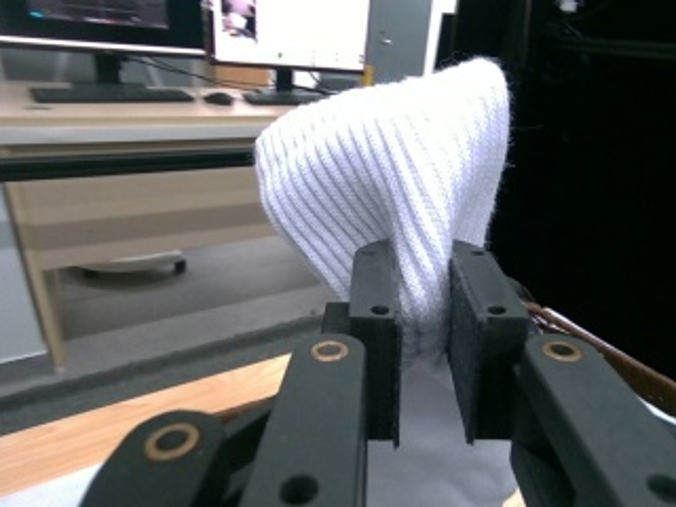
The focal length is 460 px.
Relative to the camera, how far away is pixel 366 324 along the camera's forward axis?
0.257ft

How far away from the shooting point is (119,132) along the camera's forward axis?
124.5cm

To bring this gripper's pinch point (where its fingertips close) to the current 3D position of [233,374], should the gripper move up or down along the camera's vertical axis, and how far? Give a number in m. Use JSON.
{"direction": "down", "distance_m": 0.140}

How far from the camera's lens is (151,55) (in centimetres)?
160.7

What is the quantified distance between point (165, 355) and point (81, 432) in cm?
110.2

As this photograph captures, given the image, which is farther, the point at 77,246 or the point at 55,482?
the point at 77,246

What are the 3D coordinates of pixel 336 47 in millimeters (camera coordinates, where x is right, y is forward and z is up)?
(-2, 1857, 834)

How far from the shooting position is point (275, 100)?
5.472 ft

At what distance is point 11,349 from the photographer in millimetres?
1367

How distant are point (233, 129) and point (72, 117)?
1.329ft

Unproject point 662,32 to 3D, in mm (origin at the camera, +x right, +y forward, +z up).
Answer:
(862, 1148, 588)

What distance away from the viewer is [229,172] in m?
1.480

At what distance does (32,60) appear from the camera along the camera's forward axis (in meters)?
1.661

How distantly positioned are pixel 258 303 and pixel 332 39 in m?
1.092

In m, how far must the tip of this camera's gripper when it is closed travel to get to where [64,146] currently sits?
1.330

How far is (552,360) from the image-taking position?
66mm

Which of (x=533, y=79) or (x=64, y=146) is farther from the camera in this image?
(x=533, y=79)

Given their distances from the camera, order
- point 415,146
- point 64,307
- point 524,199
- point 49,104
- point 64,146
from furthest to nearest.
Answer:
point 64,307, point 524,199, point 49,104, point 64,146, point 415,146

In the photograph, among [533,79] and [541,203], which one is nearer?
[533,79]

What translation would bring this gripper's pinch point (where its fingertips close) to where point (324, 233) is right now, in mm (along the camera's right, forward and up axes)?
(-22, 7, 13)

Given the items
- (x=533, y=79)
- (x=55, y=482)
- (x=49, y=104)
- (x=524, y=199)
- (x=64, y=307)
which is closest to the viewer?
(x=55, y=482)

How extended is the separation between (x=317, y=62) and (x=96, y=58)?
780 mm

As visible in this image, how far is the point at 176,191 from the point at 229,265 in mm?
715

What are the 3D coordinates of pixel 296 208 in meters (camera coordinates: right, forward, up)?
(-0.010, 0.116, 0.011)

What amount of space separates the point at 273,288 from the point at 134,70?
101.4 centimetres

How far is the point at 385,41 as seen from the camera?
174.43 inches

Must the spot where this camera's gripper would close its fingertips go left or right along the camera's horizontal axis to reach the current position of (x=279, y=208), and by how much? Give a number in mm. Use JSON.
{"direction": "left", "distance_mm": 33}
